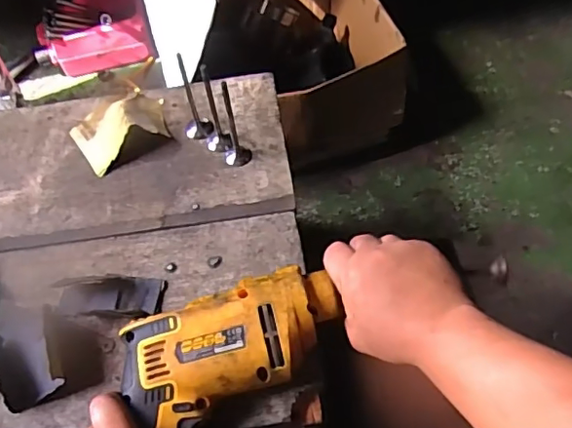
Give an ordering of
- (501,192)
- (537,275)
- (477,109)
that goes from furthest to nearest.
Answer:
(477,109) → (501,192) → (537,275)

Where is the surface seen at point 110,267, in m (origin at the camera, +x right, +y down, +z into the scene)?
(-0.168, 0.052, 0.525)

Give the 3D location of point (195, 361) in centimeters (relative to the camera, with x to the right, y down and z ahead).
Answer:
(-6.8, 11.1, 41.1)

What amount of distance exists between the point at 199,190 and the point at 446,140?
562 millimetres

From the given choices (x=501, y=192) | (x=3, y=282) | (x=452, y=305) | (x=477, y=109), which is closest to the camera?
(x=452, y=305)

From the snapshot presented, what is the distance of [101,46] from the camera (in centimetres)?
104.8

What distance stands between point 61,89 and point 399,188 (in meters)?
0.67

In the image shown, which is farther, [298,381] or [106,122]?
[106,122]

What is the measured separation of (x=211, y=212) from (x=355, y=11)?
21.50 inches

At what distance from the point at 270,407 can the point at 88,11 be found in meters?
0.86

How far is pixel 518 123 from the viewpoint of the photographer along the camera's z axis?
3.242ft

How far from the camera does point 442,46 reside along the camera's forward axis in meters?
1.08

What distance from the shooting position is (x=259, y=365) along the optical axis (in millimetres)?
416

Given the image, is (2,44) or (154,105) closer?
(154,105)

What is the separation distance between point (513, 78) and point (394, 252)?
0.77 metres

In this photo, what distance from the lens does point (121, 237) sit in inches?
21.44

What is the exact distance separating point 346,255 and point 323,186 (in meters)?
0.50

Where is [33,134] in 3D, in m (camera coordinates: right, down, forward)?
(-0.285, -0.090, 0.622)

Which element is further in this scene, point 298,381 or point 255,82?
point 255,82

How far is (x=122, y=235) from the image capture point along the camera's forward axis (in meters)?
0.55

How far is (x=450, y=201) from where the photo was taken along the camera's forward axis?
2.987 feet

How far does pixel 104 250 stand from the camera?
21.14 inches

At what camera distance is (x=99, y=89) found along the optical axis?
42.93 inches
